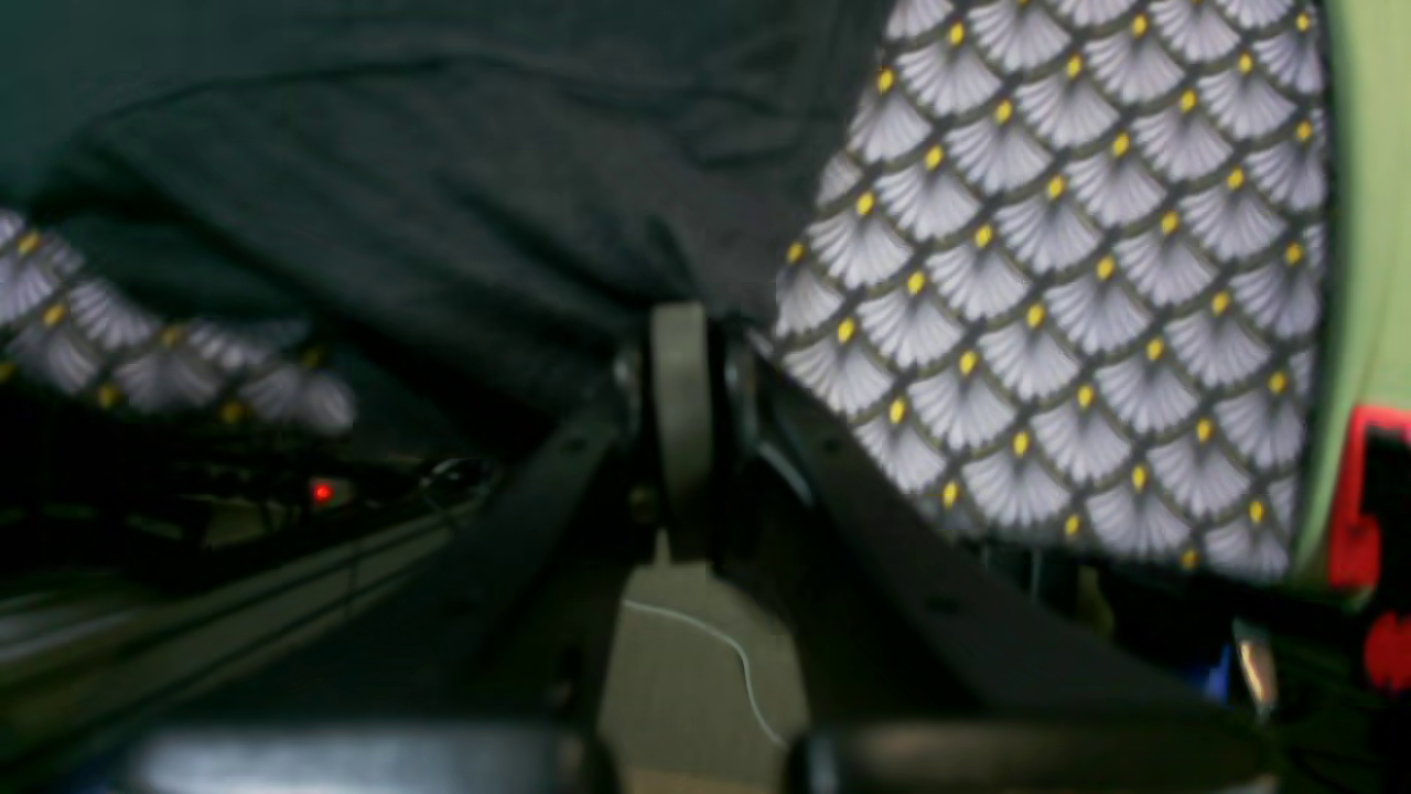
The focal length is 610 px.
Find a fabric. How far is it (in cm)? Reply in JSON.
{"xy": [1055, 277], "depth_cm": 18.9}
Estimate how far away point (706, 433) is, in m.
0.098
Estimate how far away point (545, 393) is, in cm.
16.9
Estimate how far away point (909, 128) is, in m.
0.191
